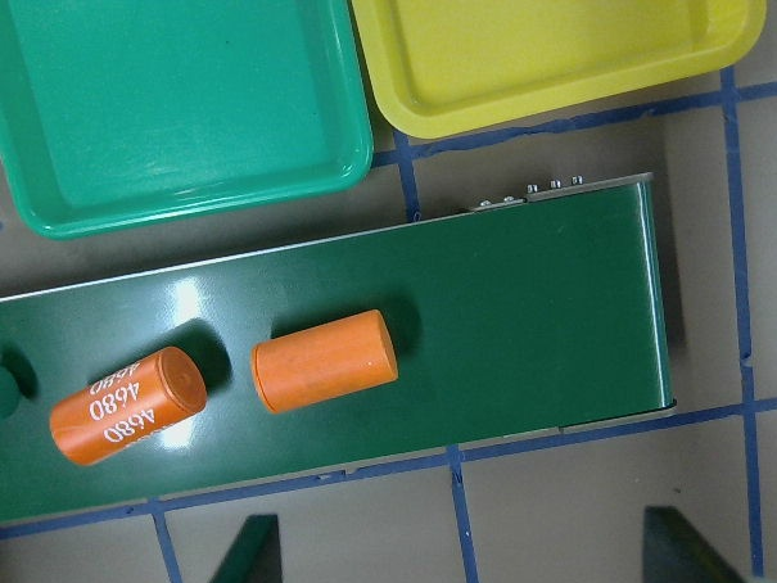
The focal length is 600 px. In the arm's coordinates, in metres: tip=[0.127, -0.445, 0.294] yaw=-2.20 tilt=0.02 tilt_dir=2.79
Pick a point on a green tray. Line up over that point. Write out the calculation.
Green tray: pixel (520, 308)
Spot straight below the gripper: (430, 351)
Gap right in the image ≈ 0.057 m
Gap up in the image ≈ 0.027 m
Image right, in the arm's axes = (cos(yaw), sin(yaw)) = (cos(-2.20), sin(-2.20)) = (-0.589, -0.808)
Image up, in the arm's axes = (-sin(yaw), cos(yaw)) = (0.808, -0.589)
Move = gap right · image right + gap up · image up = 0.057 · (-0.589, -0.808) + 0.027 · (0.808, -0.589) = (-0.012, -0.062) m
Goal = tip + move = (0.127, -0.445) + (-0.012, -0.062) = (0.115, -0.507) m
Length of the move = √((-0.012)² + (-0.062)²) = 0.063 m
Lined up before moving (within 0.02 m)? 0.063 ≥ 0.02, so no
